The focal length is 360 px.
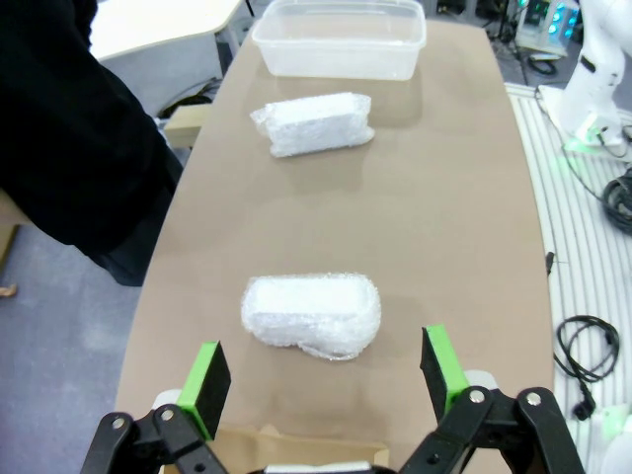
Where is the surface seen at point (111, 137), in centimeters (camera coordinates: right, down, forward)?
(-38.0, -19.1, 55.4)

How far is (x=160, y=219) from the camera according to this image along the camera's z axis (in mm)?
749

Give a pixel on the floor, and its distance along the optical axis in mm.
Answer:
[583,346], 517 mm

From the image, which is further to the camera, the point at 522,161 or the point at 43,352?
the point at 43,352

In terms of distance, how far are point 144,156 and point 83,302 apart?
131.9 centimetres

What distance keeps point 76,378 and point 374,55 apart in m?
1.79

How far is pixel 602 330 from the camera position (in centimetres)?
52.2

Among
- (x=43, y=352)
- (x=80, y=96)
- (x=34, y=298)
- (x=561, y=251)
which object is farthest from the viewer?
(x=34, y=298)

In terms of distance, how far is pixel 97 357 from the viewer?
1400mm

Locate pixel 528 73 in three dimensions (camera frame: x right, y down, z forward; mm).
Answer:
(1389, -1135, 1938)

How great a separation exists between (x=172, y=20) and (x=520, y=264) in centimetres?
112.0

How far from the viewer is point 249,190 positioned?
56.2cm

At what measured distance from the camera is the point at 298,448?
1.265 feet

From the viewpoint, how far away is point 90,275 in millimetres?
1595

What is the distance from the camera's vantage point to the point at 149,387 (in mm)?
432

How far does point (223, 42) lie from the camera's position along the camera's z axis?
5.006 ft

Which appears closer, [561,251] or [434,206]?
[434,206]

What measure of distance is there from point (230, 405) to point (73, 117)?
19.75 inches

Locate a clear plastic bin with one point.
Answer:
(341, 38)
